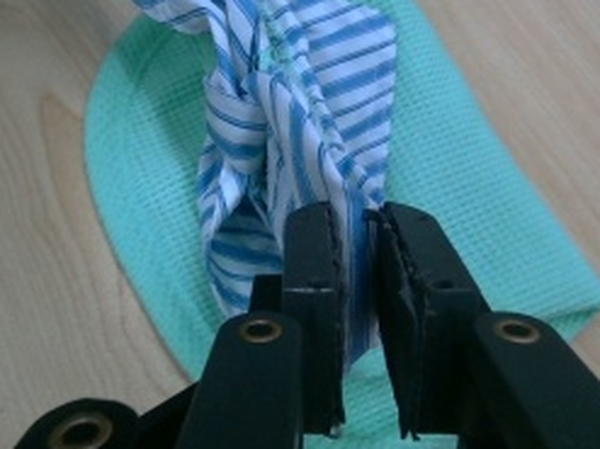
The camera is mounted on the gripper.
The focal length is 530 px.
which is deeper the spot at pixel column 535, row 100 or the spot at pixel column 64, row 137

the spot at pixel column 535, row 100

What's the range from the camera to the spot at pixel column 472, row 345 (cm)? A rough figure will do. Don't use digits.

seven centimetres

Guess how far the spot at pixel column 440, row 260 is from the lens. [cm] A rough figure will do. Don't use digits.

eight centimetres

Taking the spot at pixel column 523, row 328 as the reference, how far behind it is the spot at pixel column 6, row 200 in depth (cm)? A rough figure will do. Don't use digits.

nine centimetres

